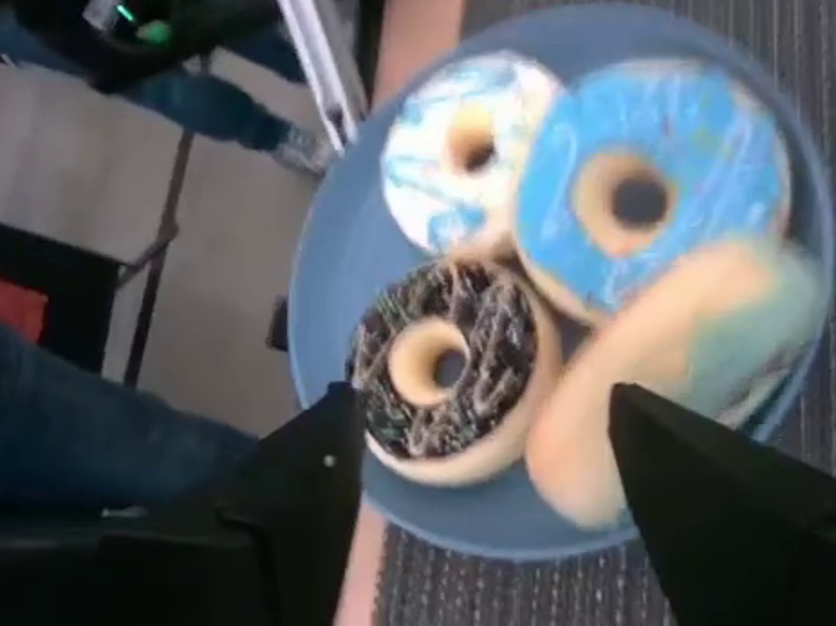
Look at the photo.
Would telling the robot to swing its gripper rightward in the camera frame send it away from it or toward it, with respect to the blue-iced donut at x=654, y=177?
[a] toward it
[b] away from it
a
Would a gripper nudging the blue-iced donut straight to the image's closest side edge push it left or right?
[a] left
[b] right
b
